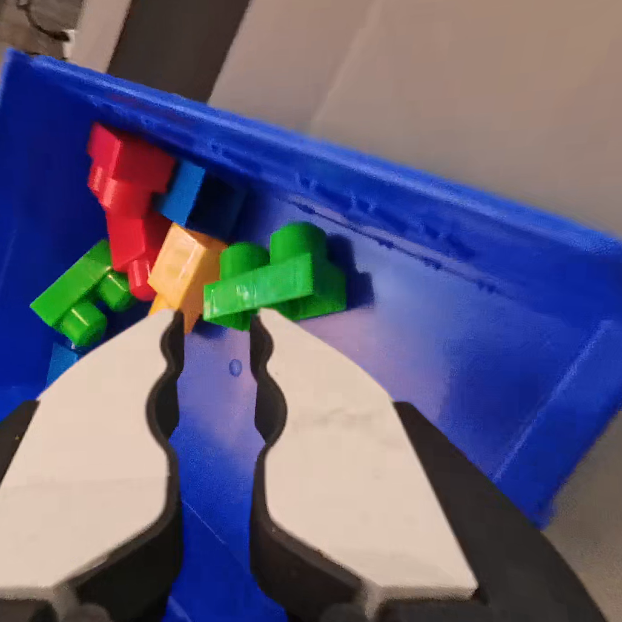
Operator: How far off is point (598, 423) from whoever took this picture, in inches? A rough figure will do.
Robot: 6 inches
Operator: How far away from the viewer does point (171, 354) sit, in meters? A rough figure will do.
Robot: 0.11 meters
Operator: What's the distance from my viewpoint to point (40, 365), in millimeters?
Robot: 314 millimeters
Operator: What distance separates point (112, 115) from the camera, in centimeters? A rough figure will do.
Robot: 25 centimeters
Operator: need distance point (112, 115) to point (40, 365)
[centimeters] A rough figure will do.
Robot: 18 centimeters
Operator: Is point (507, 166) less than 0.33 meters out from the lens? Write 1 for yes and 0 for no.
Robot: 1
